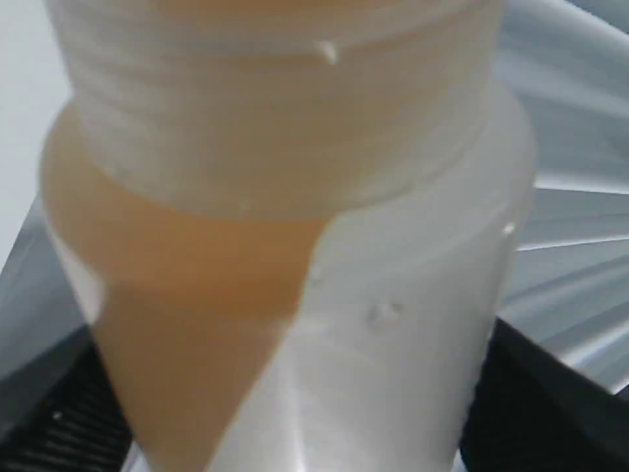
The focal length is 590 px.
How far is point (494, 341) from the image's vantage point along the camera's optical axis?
0.101 metres

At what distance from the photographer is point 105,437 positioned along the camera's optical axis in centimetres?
9.9

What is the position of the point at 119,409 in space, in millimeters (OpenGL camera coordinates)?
(-35, -31, -104)

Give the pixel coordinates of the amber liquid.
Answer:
(187, 295)

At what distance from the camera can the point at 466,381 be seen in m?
0.111

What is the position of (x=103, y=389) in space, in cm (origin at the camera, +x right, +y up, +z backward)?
(-3.5, -2.5, -9.7)

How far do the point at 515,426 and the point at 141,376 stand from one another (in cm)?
5.8

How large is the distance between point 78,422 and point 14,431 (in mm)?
20

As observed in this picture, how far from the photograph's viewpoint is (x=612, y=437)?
72 millimetres

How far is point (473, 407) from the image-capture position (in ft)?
0.351

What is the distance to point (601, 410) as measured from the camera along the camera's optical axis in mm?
80

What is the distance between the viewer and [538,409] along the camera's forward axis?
84 mm

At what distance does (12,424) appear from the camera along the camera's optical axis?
70mm
